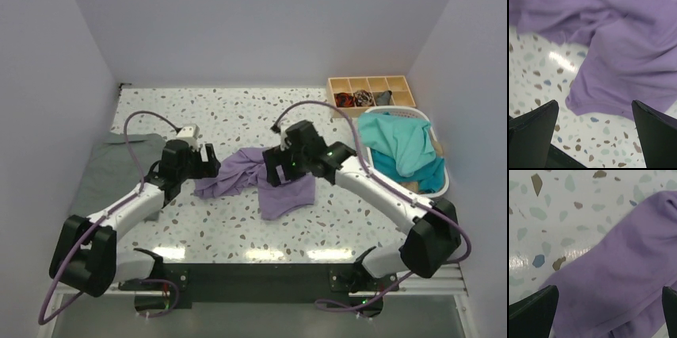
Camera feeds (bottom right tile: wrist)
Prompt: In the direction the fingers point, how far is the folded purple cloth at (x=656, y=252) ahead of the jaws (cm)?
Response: 7.4

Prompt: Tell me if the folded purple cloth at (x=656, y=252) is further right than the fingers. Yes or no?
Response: yes

